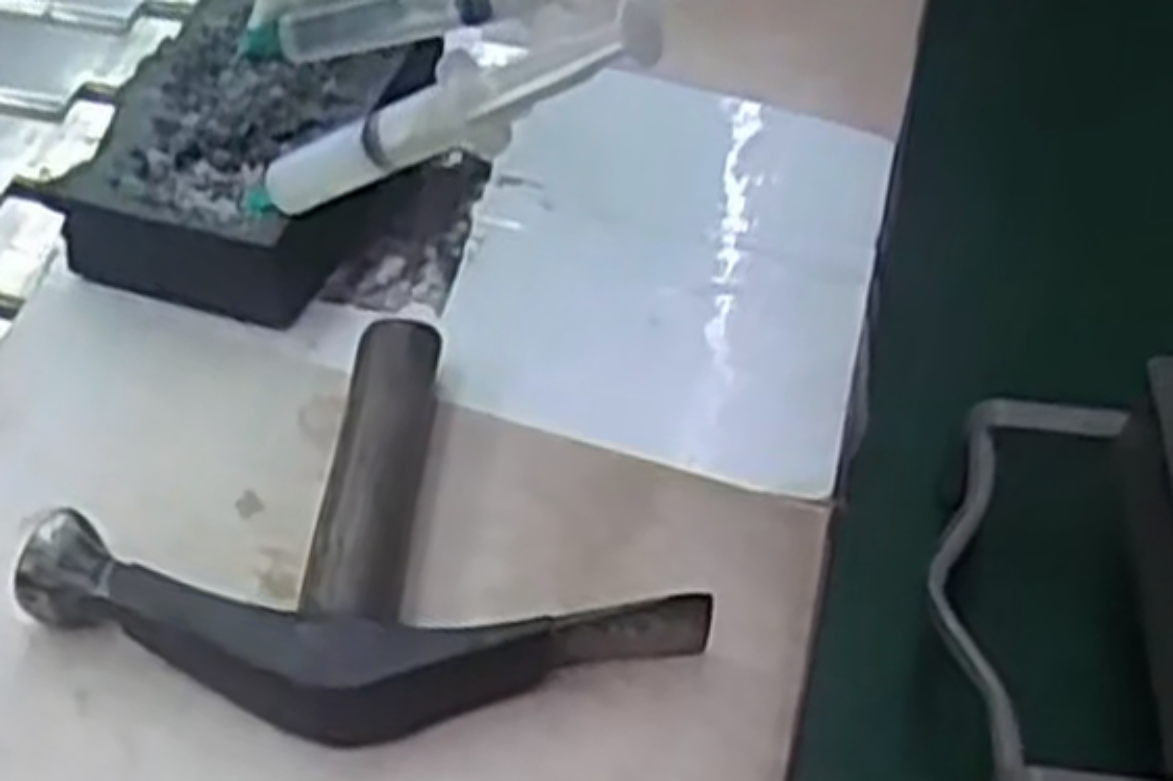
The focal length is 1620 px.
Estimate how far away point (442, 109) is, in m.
0.421
